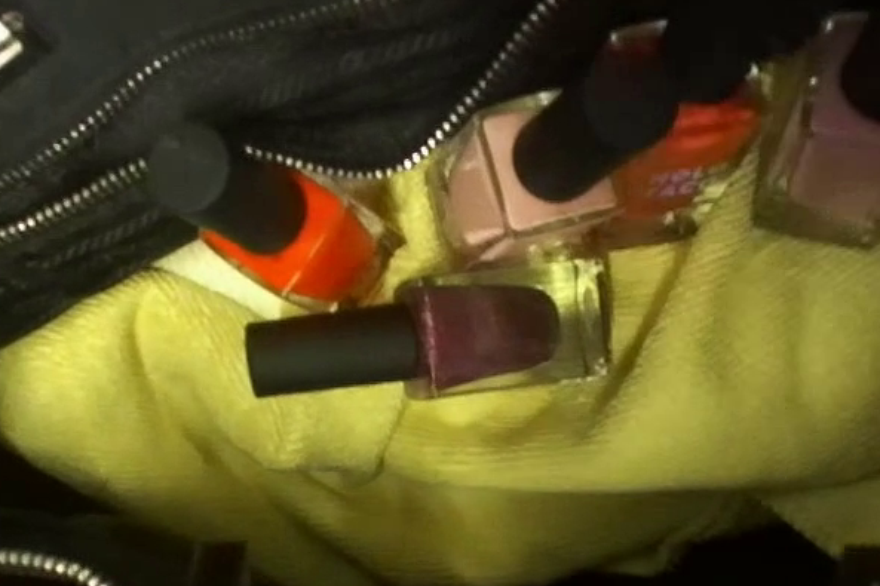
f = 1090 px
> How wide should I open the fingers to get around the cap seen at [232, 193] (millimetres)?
A gripper closing on the cap seen at [232, 193] needs an opening of about 14 millimetres.
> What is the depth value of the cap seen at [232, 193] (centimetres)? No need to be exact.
The estimated depth of the cap seen at [232, 193] from the camera is 19 centimetres.
